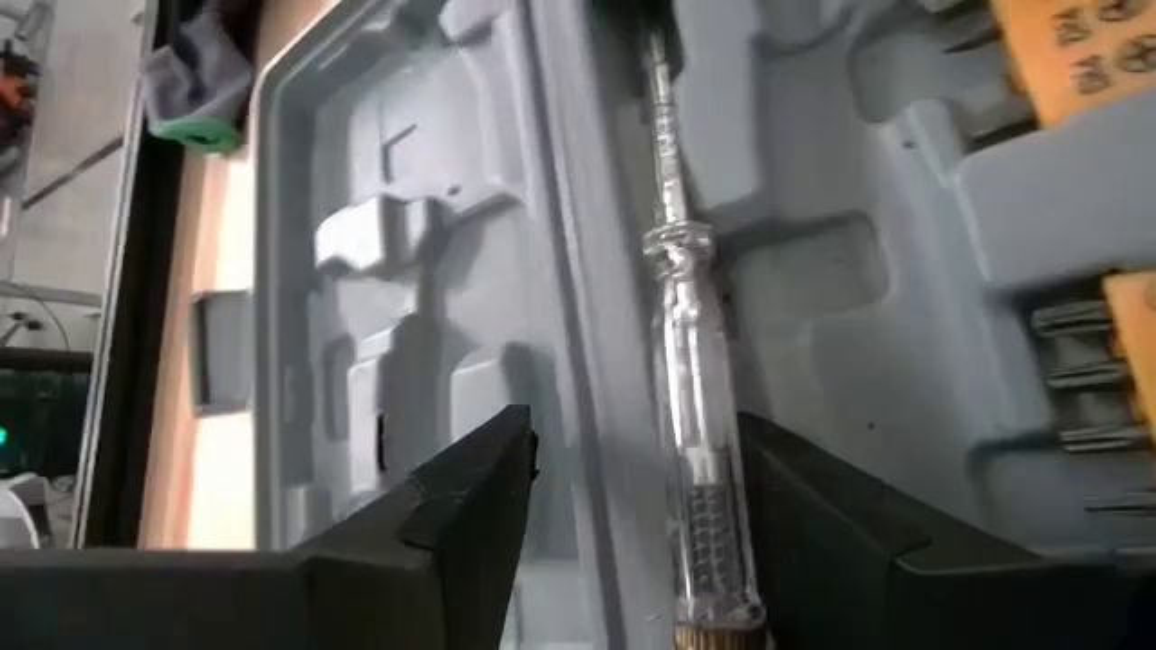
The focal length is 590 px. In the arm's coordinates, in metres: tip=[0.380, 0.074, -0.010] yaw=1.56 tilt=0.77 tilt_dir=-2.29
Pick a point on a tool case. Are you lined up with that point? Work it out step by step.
Tool case: pixel (922, 219)
Spot straight below the gripper: (636, 433)
Offset right in the picture ≈ 0.050 m
Offset up in the picture ≈ 0.032 m
Picture right, in the arm's axes = (cos(yaw), sin(yaw)) = (cos(1.56), sin(1.56)) = (0.011, 1.000)
Picture up, in the arm's axes = (-sin(yaw), cos(yaw)) = (-1.000, 0.011)
Move = offset right × picture right + offset up × picture up = 0.050 × (0.011, 1.000) + 0.032 × (-1.000, 0.011) = (-0.031, 0.050) m
Target = tip + move = (0.380, 0.074) + (-0.031, 0.050) = (0.349, 0.124) m
Length of the move = √((-0.031)² + 0.050²) = 0.059 m
Lined up (within 0.02 m)? 0.059 ≥ 0.02, so no
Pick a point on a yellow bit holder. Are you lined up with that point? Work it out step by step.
Yellow bit holder: pixel (1081, 42)
Spot straight below the gripper: (636, 433)
Offset right in the picture ≈ 0.068 m
Offset up in the picture ≈ 0.051 m
Picture right, in the arm's axes = (cos(yaw), sin(yaw)) = (cos(1.56), sin(1.56)) = (0.011, 1.000)
Picture up, in the arm's axes = (-sin(yaw), cos(yaw)) = (-1.000, 0.011)
Move = offset right × picture right + offset up × picture up = 0.068 × (0.011, 1.000) + 0.051 × (-1.000, 0.011) = (-0.050, 0.069) m
Target = tip + move = (0.380, 0.074) + (-0.050, 0.069) = (0.330, 0.143) m
Length of the move = √((-0.050)² + 0.069²) = 0.085 m
Lined up (within 0.02 m)? 0.085 ≥ 0.02, so no
